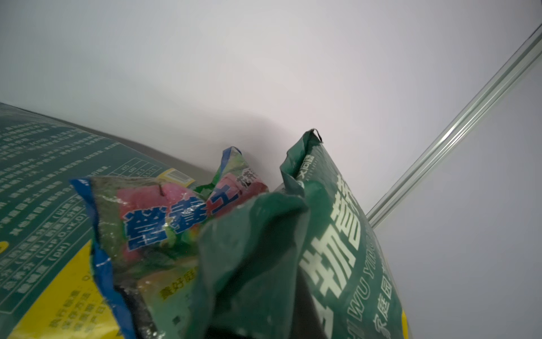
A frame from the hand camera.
<question>Which is the more faraway one, the point at (444,323) or the point at (124,31)?
Options: the point at (124,31) | the point at (444,323)</question>
<answer>the point at (444,323)</answer>
<question>which is deeper the point at (360,145) or the point at (124,98)
Options: the point at (360,145) | the point at (124,98)</question>
<answer>the point at (360,145)</answer>
<question>How far back from the lens is the point at (426,59)?
Options: 1554 millimeters | 572 millimeters | 347 millimeters | 942 millimeters</question>
<answer>347 millimeters</answer>
<question>does the point at (297,105) exceed 700 millimeters in distance from the camera
Options: No | Yes</question>
<answer>No</answer>
<question>Distance, the point at (412,41) to the point at (124,98)?
Options: 1581 millimeters | 848 millimeters | 454 millimeters</question>
<answer>454 millimeters</answer>
